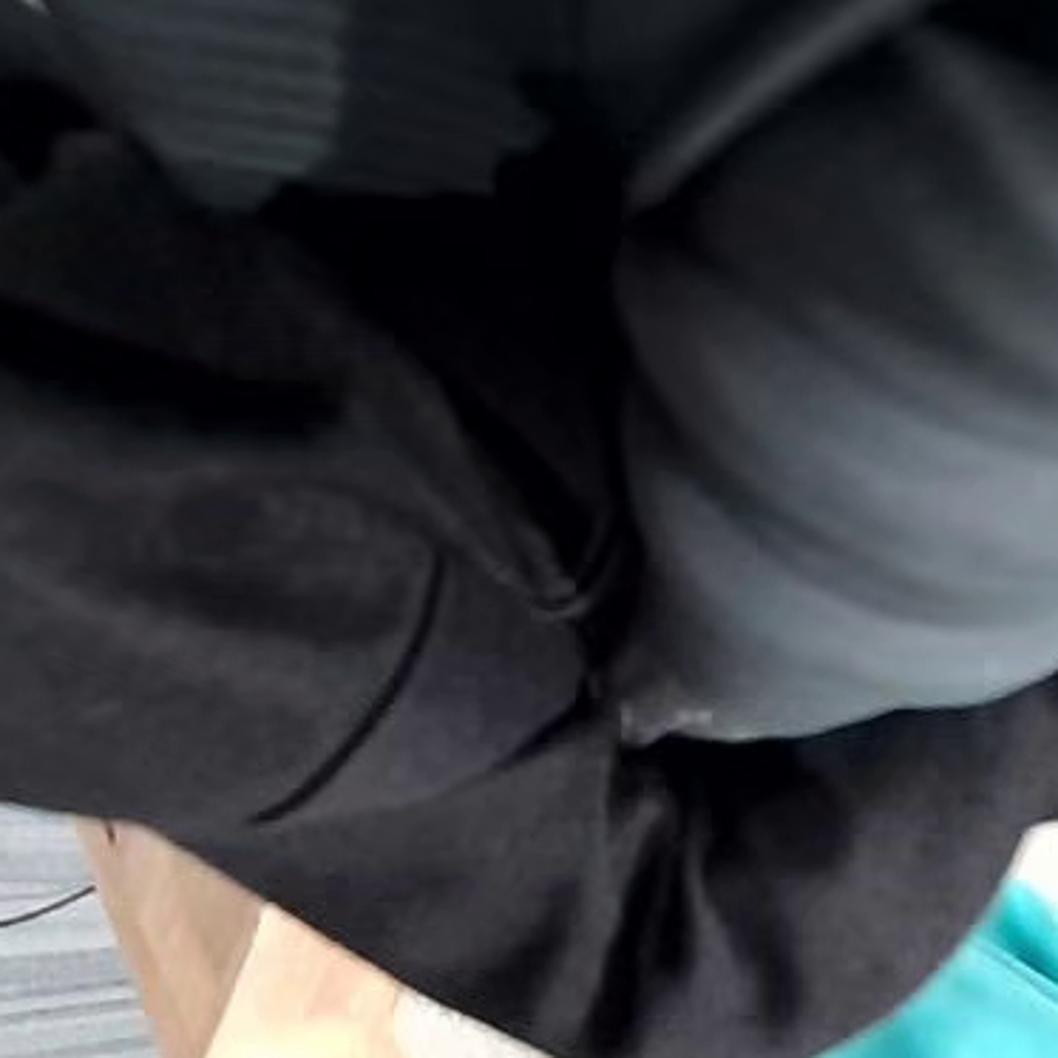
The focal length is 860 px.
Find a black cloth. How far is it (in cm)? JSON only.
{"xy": [100, 494], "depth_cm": 6.8}
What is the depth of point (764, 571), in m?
0.081
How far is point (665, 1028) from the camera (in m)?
0.096
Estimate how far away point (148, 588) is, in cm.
7.3
